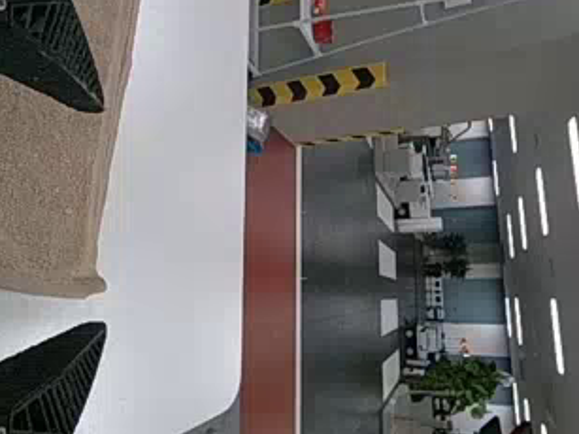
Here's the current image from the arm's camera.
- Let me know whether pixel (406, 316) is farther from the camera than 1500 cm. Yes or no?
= No
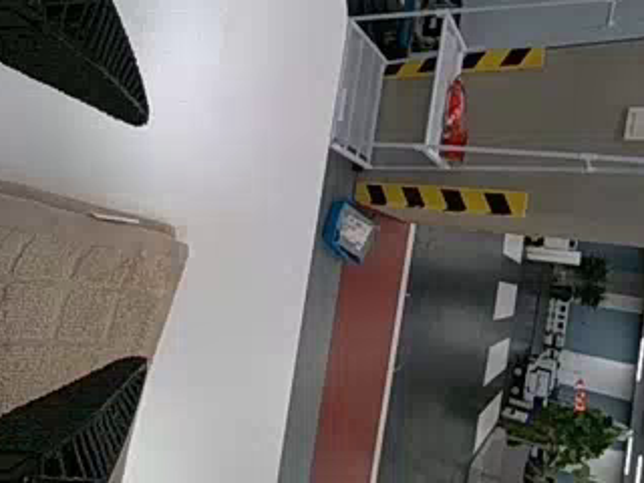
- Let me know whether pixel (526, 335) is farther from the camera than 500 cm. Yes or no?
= Yes
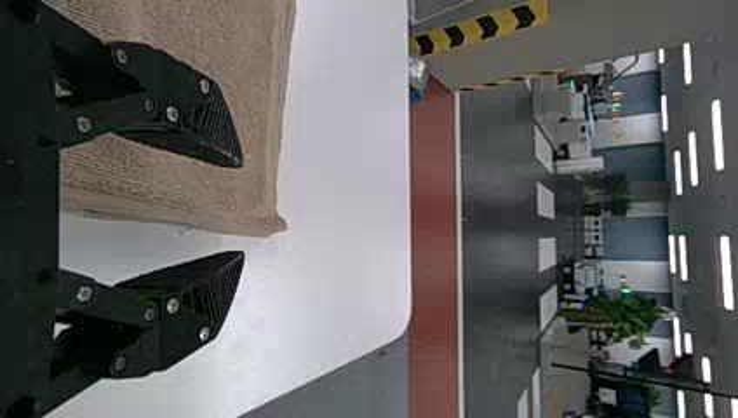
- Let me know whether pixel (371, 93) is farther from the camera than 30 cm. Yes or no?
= Yes
